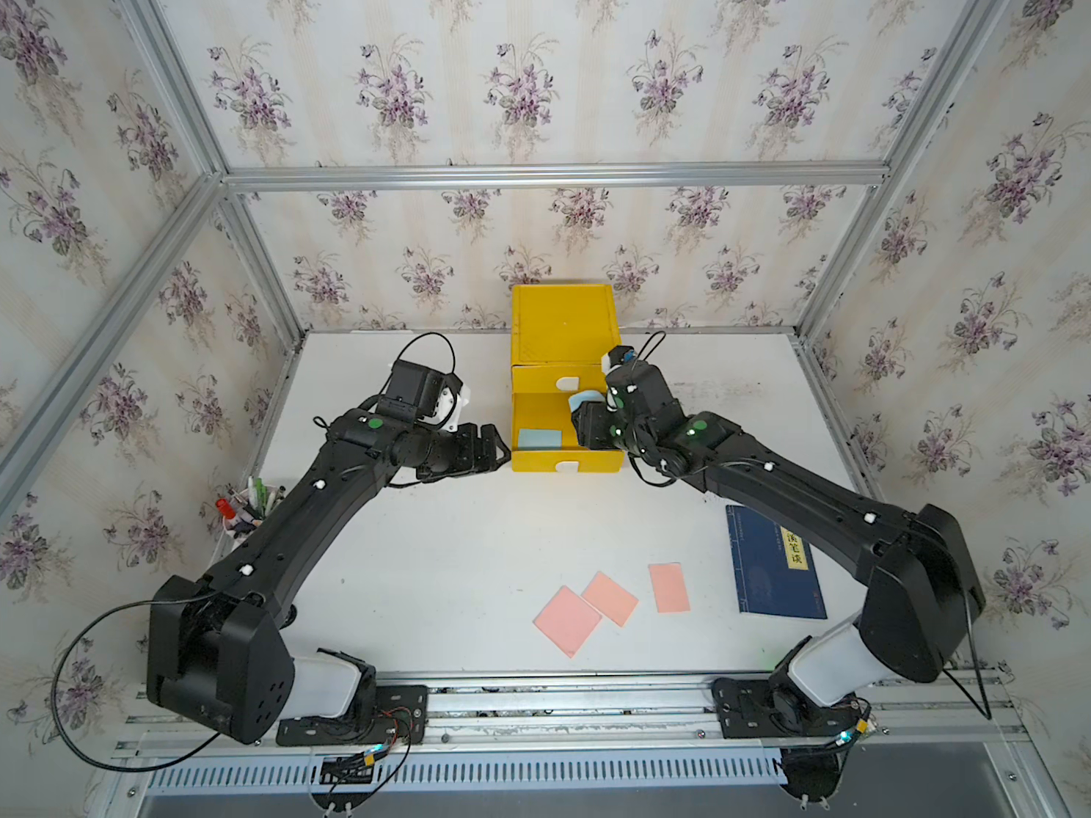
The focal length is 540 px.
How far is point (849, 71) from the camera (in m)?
0.864
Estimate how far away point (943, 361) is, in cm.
90.6
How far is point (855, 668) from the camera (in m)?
0.550
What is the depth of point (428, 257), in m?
1.131
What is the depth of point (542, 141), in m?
0.952
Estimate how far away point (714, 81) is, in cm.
87.5
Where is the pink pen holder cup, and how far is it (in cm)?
(239, 510), 83.4 cm
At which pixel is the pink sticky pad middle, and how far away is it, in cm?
(605, 595), 86.6 cm
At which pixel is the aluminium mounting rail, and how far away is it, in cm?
(471, 717), 75.9 cm
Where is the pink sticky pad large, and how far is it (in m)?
(567, 619), 0.838 m
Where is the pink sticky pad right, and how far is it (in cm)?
(668, 584), 87.7 cm
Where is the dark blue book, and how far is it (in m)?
(767, 585), 0.860 m
